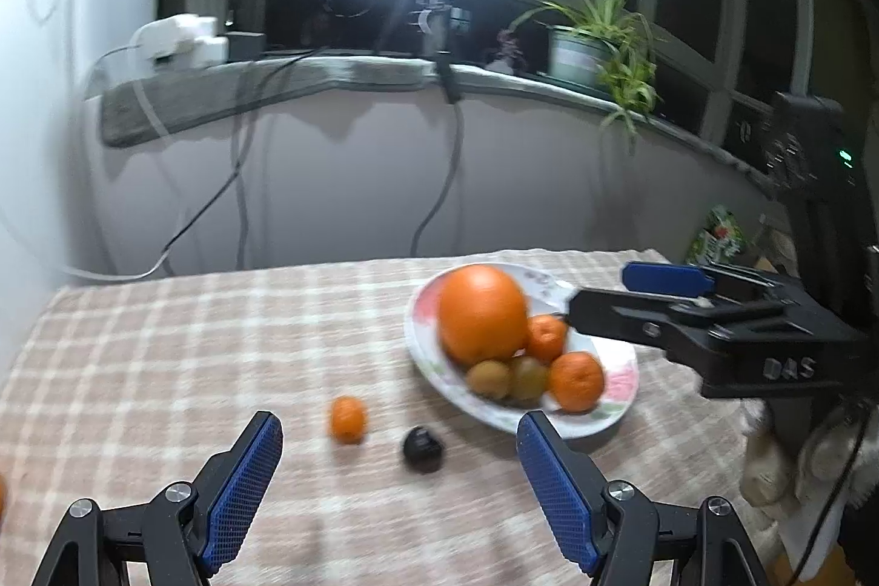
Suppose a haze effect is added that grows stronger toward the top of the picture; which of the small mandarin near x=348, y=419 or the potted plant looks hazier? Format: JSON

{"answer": "the potted plant"}

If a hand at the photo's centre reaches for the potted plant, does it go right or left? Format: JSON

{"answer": "right"}

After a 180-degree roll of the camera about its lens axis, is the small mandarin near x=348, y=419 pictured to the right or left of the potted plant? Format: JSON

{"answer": "right"}

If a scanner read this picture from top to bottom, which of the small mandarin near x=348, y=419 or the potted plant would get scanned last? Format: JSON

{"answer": "the small mandarin"}

